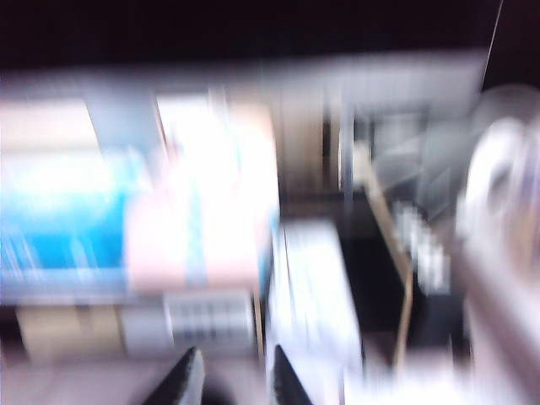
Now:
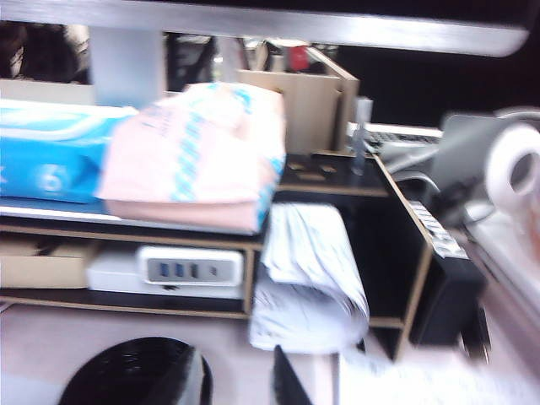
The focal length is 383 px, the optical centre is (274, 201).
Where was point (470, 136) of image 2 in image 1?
[453, 149]
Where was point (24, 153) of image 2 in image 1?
[57, 244]
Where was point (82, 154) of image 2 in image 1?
[106, 239]
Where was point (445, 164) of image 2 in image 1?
[433, 175]
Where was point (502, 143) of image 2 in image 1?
[478, 165]
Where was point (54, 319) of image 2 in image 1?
[98, 365]
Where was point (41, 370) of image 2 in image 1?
out of view
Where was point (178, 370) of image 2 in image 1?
on the gripper
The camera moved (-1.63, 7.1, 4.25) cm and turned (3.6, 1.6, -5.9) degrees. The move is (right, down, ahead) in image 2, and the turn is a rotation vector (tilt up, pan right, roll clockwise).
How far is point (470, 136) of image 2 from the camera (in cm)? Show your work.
Same point in image 1: (453, 149)
Lens distortion: small
Corrected for the turn = (453, 149) rotated by (-3.6, -1.6, 5.9) degrees = (442, 192)
Parallax in y = 192 − 136 = 56 px
Pixels from centre = 192 − 201 = -9 px
Depth = (focal length × move down − pixels from centre × move ahead) ÷ parallax = (383 × 7.1 − (-9) × 4.25) ÷ 56 = (2719.3 − (-38.25)) ÷ 56 = 2757.55 ÷ 56 = 49.2 cm
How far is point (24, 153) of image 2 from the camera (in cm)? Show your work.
Same point in image 1: (57, 244)
Lens distortion: small
Corrected for the turn = (57, 244) rotated by (-3.6, -1.6, 5.9) degrees = (36, 246)
Parallax in y = 246 − 153 = 93 px
Pixels from centre = 246 − 201 = 45 px
Depth = (focal length × move down − pixels from centre × move ahead) ÷ parallax = (383 × 7.1 − 45 × 4.25) ÷ 93 = (2719.3 − 191.25) ÷ 93 = 2528.05 ÷ 93 = 27.2 cm
